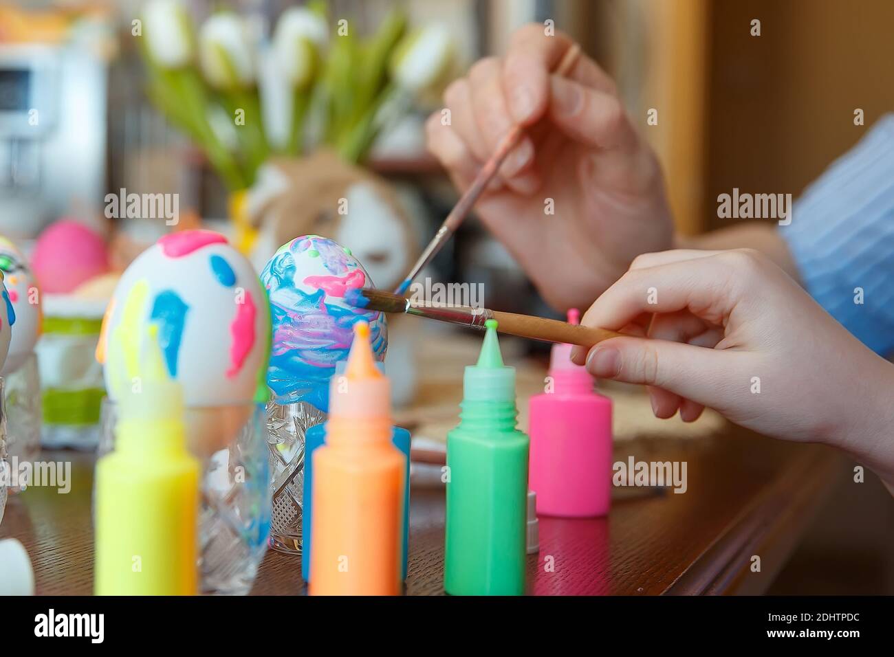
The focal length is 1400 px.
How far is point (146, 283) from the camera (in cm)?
45.9
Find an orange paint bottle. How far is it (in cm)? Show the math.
Location: (357, 485)
Edges: (355, 593), (363, 321)
Size in pixels = sqrt((363 - 355)^2 + (593 - 321)^2) = 272 px
Real size ≈ 8.8 cm
Depth = focal length * real size / size in pixels = 1400 * 8.8 / 272 = 45.3 cm
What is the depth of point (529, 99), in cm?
69.7
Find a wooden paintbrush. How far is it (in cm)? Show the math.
Location: (481, 317)
Edges: (347, 296), (617, 336)
Size in pixels = sqrt((617 - 347)^2 + (336 - 296)^2) = 273 px
Real size ≈ 10.1 cm
Depth = focal length * real size / size in pixels = 1400 * 10.1 / 273 = 51.8 cm
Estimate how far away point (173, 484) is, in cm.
42.7
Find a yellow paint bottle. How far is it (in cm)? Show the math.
Location: (148, 490)
Edges: (146, 594), (154, 326)
Size in pixels = sqrt((154 - 146)^2 + (594 - 326)^2) = 268 px
Real size ≈ 8.3 cm
Depth = focal length * real size / size in pixels = 1400 * 8.3 / 268 = 43.4 cm
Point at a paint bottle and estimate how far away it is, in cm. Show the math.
Location: (487, 484)
Edges: (482, 594), (490, 320)
Size in pixels = sqrt((490 - 482)^2 + (594 - 320)^2) = 274 px
Real size ≈ 9.4 cm
Depth = focal length * real size / size in pixels = 1400 * 9.4 / 274 = 48.0 cm
